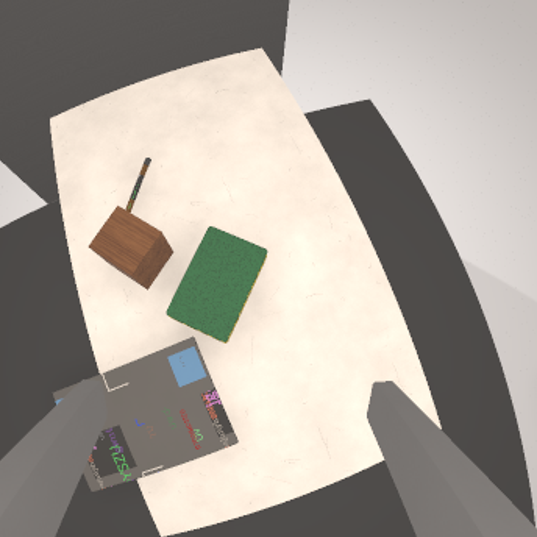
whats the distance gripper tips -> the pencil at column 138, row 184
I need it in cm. about 38.4cm
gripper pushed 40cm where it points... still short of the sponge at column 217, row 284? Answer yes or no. no
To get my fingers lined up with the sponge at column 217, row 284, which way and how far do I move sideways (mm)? 22mm to the left
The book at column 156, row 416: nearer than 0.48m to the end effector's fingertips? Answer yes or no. yes
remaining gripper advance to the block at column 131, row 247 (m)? about 0.250m
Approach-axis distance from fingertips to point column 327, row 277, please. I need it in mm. about 300mm
